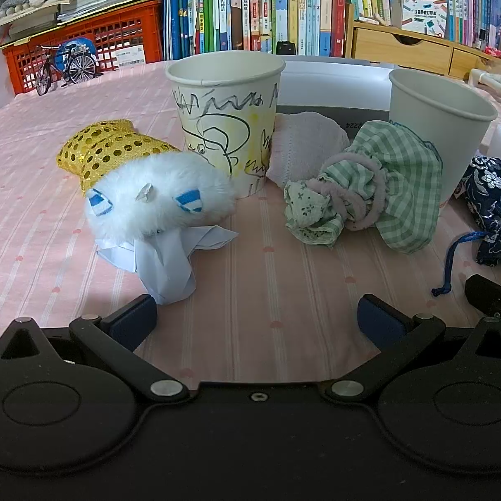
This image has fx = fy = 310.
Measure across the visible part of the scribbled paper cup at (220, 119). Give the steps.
Physical size ≈ 6.0 cm
Edges: (178, 113), (274, 128)
Apparent size = √((274 − 178)² + (128 − 113)²) = 97 px
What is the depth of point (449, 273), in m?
0.160
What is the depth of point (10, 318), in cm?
13.5
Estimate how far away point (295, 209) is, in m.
0.157
